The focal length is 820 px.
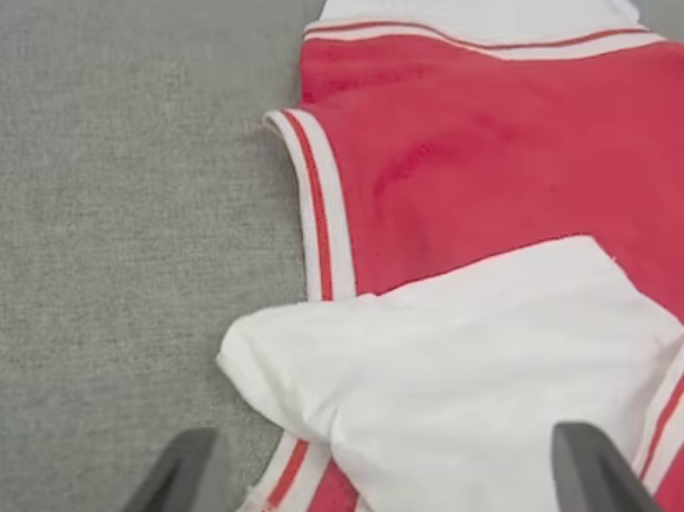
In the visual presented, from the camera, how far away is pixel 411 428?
21.5 centimetres

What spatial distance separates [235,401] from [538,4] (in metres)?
0.235

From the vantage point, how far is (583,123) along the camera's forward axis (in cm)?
31.3

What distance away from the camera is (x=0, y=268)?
0.250 m

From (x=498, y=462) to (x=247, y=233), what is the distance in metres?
0.112

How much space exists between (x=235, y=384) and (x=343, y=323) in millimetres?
36

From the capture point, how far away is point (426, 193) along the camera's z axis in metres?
0.275

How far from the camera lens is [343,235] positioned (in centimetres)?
26.3

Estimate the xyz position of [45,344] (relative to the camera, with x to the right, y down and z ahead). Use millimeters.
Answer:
(-84, 25, 235)

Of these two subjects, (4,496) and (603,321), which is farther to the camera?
(603,321)

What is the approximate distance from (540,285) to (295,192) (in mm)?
91

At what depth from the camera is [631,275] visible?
10.53 inches

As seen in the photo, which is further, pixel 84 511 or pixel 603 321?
pixel 603 321

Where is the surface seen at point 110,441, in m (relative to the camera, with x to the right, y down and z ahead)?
(-0.062, 0.050, 0.220)

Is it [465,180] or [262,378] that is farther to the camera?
[465,180]

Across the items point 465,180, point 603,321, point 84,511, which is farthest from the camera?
point 465,180

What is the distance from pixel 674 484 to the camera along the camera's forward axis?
0.214 m

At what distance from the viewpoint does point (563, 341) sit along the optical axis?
0.775ft

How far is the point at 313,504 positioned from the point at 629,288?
118mm

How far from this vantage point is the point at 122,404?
0.741 feet

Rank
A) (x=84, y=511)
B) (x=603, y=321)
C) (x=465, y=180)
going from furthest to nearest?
(x=465, y=180), (x=603, y=321), (x=84, y=511)

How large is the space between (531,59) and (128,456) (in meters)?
0.226

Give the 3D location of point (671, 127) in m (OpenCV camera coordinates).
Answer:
(0.133, -0.052, 0.320)
